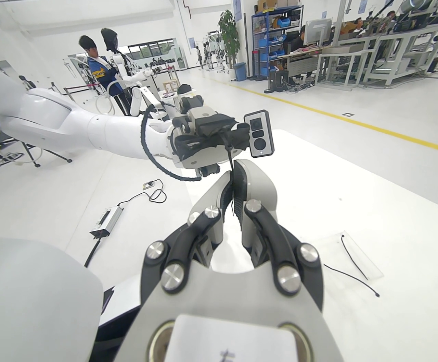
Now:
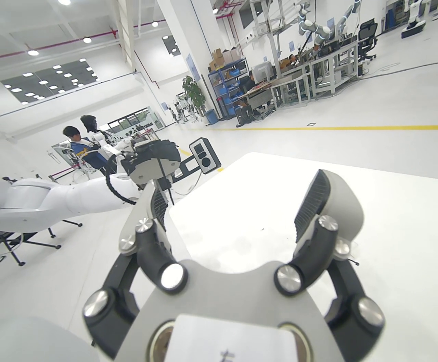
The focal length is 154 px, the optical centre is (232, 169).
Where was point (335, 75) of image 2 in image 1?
[401, 63]
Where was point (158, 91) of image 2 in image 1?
[189, 21]
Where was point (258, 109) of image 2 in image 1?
[295, 78]
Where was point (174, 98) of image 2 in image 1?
[205, 36]
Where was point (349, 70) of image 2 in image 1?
[420, 61]
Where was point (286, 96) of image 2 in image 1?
[332, 72]
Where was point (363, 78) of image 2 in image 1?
[431, 76]
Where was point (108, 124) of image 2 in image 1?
[129, 48]
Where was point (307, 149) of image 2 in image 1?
[332, 141]
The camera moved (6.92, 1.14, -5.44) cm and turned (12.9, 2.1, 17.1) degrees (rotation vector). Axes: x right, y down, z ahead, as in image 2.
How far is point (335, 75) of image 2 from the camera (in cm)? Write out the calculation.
In image 1: (401, 63)
Lens distortion: small
With the camera's turn undone = (401, 63) rotated by (-12.9, -2.1, -17.1) degrees = (340, 75)
Disparity in x = 340 - 335 = 5 px, too small to triangulate
Estimated depth ≈ 330.6 cm
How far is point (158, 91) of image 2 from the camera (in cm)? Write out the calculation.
In image 1: (189, 21)
Lens distortion: small
With the camera's turn undone = (189, 21) rotated by (-12.9, -2.1, -17.1) degrees = (159, 91)
Disparity in x = 159 - 158 = 1 px, too small to triangulate
Estimated depth ≈ 620.4 cm
